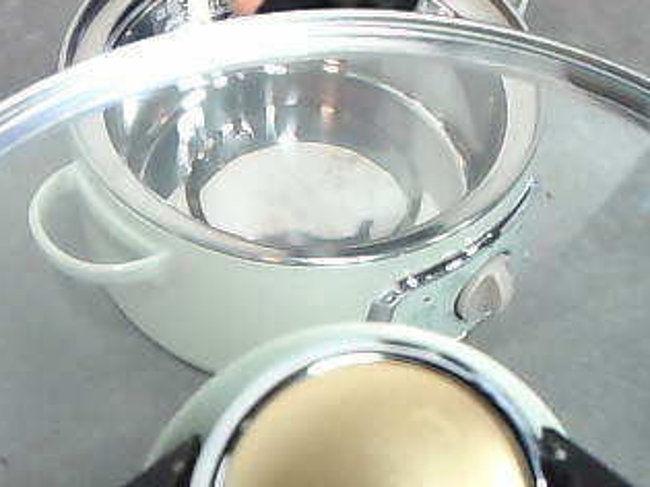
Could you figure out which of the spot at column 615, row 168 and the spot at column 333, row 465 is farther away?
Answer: The spot at column 615, row 168
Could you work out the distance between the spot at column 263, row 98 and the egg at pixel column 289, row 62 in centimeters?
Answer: Not in view
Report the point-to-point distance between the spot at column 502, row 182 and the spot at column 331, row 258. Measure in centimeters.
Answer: Approximately 10.1 centimeters
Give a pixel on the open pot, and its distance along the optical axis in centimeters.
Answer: column 112, row 242, 43.1 centimeters
